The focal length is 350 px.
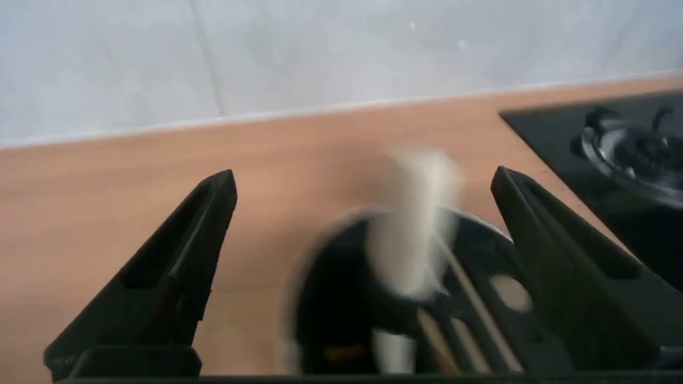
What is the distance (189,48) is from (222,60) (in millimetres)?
50

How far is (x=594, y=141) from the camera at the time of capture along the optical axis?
1.721 ft

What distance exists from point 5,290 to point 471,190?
56.6cm

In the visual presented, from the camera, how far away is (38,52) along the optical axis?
0.485 meters

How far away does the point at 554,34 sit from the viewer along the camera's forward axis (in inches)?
26.63

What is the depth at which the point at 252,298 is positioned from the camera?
377 millimetres

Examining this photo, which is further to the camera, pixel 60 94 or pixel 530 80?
pixel 530 80

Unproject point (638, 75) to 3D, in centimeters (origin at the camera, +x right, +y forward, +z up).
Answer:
(70.2, 81.8, 28.1)

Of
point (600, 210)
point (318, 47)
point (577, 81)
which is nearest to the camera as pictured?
point (600, 210)

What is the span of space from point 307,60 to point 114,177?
349mm

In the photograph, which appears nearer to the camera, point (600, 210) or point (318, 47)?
point (600, 210)

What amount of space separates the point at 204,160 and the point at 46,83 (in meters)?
0.255

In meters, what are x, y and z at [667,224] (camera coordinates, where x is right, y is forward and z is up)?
(0.392, 0.415, -0.037)

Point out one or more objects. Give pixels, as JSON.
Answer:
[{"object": "white utensil handle", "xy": [419, 223]}]

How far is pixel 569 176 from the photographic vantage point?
18.82 inches

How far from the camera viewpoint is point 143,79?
21.38 inches

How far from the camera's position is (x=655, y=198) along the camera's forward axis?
0.443m

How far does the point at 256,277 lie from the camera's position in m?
0.395
